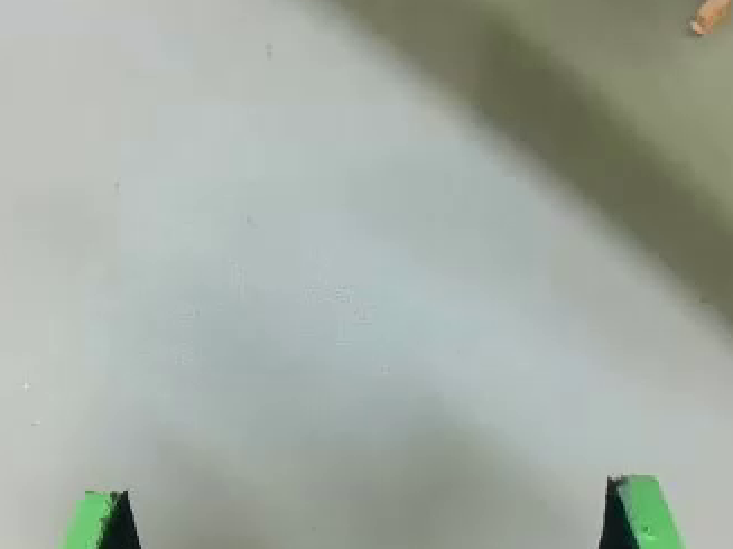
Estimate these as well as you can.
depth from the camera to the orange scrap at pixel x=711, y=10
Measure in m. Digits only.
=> 0.273
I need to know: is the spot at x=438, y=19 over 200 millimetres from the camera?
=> yes
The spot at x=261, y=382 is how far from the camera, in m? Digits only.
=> 0.241
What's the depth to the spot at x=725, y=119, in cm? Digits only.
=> 27.1
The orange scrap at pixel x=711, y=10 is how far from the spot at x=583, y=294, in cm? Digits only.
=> 12.1
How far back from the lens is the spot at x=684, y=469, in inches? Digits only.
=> 10.1
